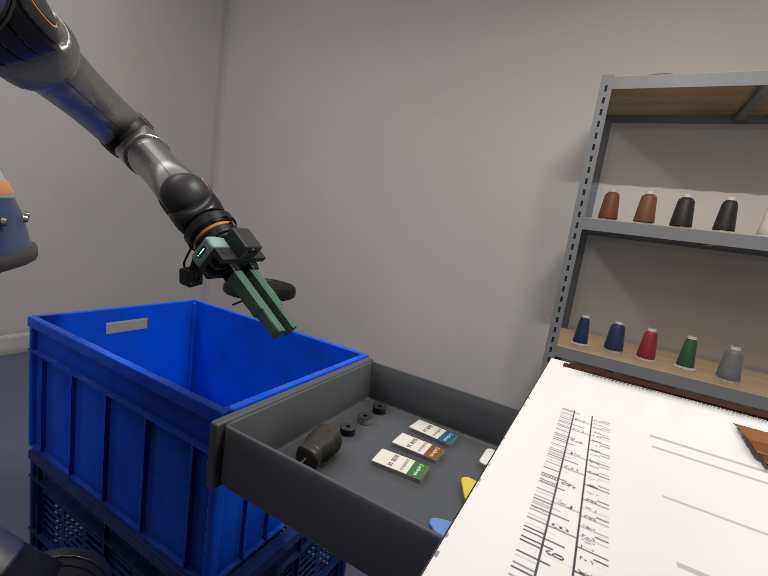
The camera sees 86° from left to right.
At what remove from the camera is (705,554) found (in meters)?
0.232

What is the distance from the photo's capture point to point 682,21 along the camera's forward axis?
1.575 m

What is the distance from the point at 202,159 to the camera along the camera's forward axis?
9.192 ft

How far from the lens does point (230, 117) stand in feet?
9.132

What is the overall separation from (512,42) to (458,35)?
276mm

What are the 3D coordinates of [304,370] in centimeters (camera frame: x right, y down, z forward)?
(-19.2, 20.0, 99.1)

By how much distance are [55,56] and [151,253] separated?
2.398 metres

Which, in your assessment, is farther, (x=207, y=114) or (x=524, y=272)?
(x=207, y=114)

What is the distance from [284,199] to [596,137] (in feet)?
5.954

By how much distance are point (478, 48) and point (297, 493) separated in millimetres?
2145

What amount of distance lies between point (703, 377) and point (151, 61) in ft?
10.114

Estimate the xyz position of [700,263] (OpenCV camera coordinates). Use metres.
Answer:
(1.234, -0.096, 1.597)

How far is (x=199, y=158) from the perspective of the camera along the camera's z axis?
2.781 m

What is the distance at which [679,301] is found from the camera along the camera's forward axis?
1637 millimetres

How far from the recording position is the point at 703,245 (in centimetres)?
156.5

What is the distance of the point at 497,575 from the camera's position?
197 millimetres

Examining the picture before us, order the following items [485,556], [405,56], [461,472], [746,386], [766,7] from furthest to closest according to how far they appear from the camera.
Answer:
[405,56] → [766,7] → [746,386] → [461,472] → [485,556]

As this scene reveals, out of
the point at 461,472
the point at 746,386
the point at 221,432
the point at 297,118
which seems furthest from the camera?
the point at 297,118

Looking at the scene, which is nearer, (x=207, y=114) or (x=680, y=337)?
(x=680, y=337)

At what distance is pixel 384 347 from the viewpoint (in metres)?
2.314

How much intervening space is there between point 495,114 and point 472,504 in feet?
6.546

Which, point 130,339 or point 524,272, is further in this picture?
point 524,272

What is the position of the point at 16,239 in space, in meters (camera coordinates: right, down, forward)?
(-0.295, -0.039, 0.329)
